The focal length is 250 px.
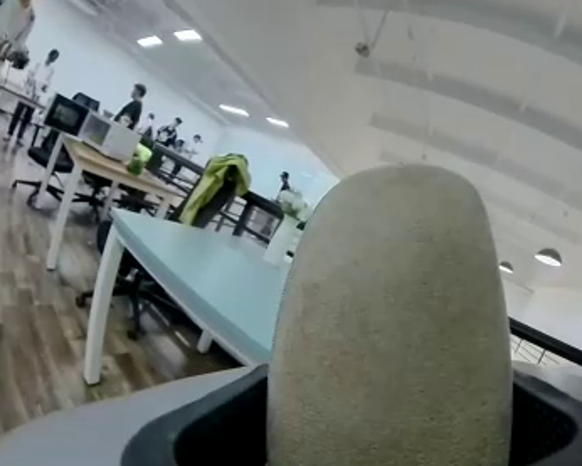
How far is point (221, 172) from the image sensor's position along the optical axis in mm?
1577

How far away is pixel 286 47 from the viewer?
280.2 centimetres

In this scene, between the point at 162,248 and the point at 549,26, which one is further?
the point at 549,26

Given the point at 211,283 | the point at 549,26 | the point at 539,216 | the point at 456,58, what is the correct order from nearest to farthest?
the point at 211,283
the point at 549,26
the point at 456,58
the point at 539,216

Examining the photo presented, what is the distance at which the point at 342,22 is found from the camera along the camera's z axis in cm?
273.3

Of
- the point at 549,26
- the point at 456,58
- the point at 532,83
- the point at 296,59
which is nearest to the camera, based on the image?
the point at 549,26

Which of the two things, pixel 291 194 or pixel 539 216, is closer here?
pixel 291 194

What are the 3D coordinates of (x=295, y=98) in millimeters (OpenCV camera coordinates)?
(-26, -1816, 3319)

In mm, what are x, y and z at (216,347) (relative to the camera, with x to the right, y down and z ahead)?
(-506, 714, 1613)

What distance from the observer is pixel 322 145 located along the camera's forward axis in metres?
4.228

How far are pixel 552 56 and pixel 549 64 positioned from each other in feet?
0.466

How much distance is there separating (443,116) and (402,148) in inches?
62.31

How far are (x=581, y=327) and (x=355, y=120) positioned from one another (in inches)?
238.43

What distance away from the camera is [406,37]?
93.95 inches

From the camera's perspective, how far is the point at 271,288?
886 millimetres

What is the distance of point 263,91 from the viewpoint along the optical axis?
2.949 meters

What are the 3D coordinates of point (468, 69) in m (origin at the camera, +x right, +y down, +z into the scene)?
(2.016, -2.112, 2.300)

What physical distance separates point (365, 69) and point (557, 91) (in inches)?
107.54

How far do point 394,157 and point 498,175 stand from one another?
2439mm

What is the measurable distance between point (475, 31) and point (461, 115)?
5.111 ft

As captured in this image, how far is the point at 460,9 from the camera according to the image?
160.1cm

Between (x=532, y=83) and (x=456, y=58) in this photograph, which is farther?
(x=456, y=58)

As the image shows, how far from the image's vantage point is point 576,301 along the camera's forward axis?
9.458 feet
